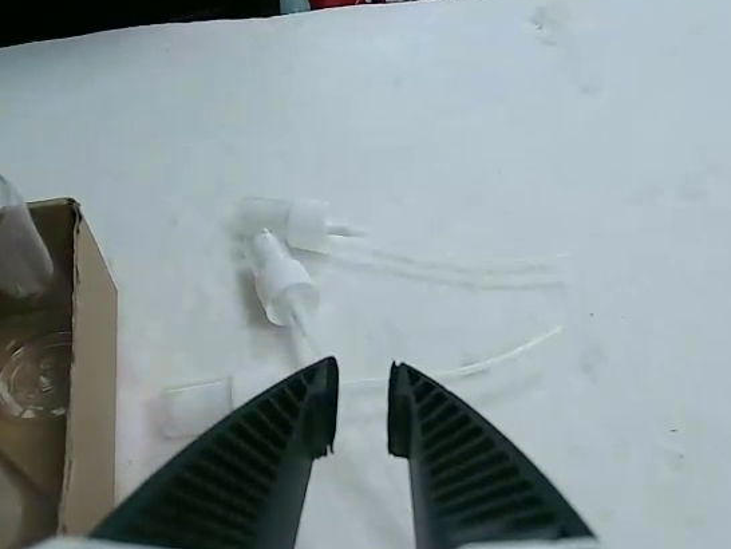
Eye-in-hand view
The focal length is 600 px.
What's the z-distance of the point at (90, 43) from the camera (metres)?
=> 0.39 m
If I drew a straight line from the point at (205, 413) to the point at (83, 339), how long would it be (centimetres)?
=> 5 cm
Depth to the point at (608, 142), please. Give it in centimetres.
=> 33 cm
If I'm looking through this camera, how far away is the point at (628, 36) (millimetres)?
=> 405 mm
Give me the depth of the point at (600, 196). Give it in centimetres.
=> 30 cm
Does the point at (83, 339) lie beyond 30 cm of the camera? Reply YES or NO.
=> NO
